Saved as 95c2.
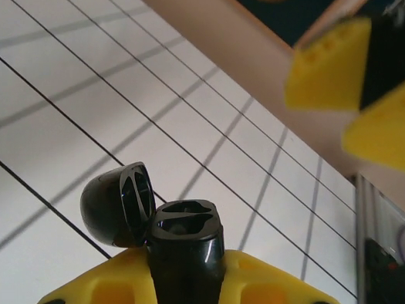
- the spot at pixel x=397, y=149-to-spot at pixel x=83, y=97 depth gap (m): 0.264
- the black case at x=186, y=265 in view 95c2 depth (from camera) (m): 0.071
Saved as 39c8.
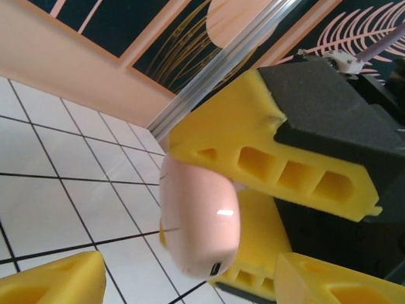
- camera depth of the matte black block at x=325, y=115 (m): 0.087
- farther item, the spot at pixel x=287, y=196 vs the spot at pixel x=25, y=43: spot at pixel x=25, y=43
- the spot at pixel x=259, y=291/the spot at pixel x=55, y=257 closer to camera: spot at pixel x=259, y=291
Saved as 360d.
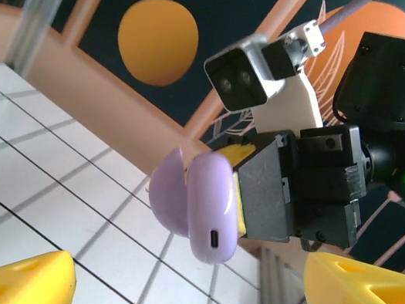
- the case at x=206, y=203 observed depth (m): 0.120
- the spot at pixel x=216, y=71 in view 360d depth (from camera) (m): 0.209
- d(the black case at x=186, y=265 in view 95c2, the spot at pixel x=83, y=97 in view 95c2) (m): 0.374
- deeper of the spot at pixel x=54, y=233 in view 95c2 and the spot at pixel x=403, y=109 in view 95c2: spot at pixel x=54, y=233 in view 95c2
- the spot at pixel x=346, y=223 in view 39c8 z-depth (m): 0.136
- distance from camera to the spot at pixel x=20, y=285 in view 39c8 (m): 0.070
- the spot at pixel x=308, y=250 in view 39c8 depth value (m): 0.141
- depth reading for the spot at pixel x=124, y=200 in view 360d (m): 0.533
